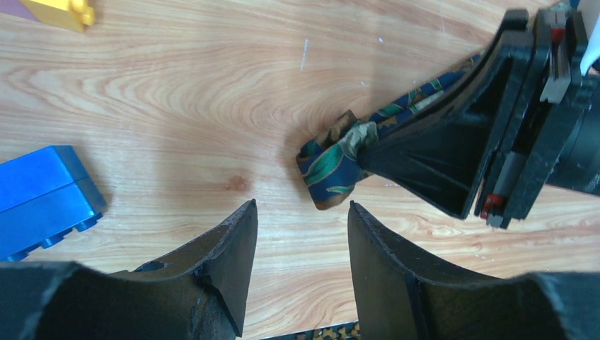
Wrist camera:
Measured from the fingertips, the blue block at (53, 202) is 11.8 cm away.
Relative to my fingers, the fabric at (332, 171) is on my right.
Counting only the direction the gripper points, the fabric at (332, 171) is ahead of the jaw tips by 4.5 cm.
